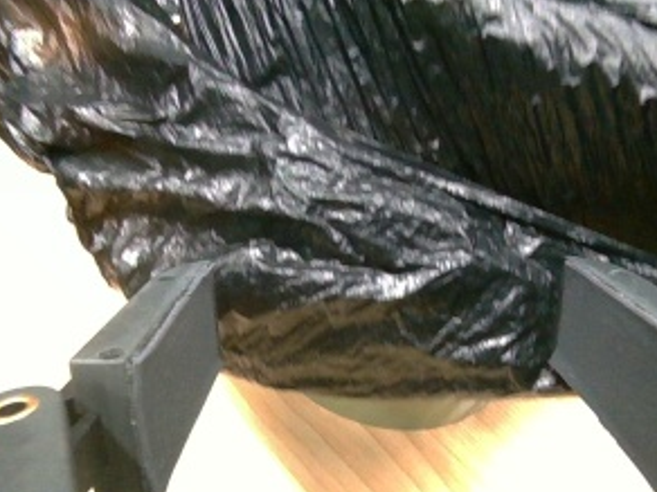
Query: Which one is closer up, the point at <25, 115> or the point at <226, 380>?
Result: point at <25, 115>
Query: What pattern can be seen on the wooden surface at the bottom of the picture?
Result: It has light brown wood grain with thin lines running diagonally.
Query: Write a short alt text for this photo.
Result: A close-up from a gripper camera shows shiny black plastic between two dark jaws, above a pale wooden surface.
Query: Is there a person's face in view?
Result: No, there isn't.
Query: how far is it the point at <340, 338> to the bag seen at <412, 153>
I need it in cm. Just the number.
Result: 4.1
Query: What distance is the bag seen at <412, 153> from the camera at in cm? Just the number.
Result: 10.1
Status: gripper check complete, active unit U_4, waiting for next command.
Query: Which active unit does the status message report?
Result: The status message reports U_4 as the active unit.
